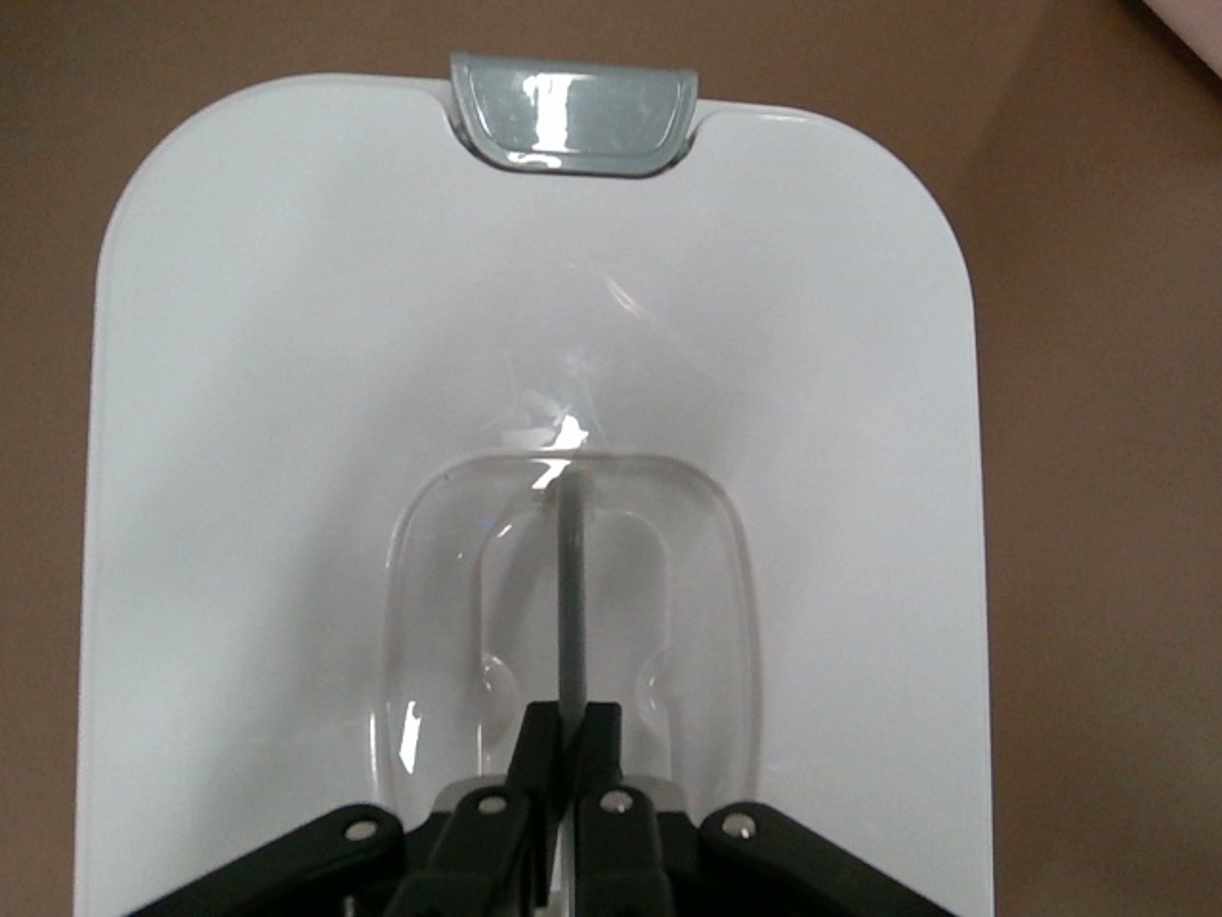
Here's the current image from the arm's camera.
Operator: Give the true size of the grey clip at (537, 115) along its longest axis. I need it in centimeters.
Robot: Approx. 6.0 cm
Operator: need width of the grey clip at (537, 115)
I need it in centimeters.
Robot: Approx. 2.8 cm
Operator: What is the depth value of the grey clip at (537, 115) (centimeters)?
Robot: Approx. 19.2 cm
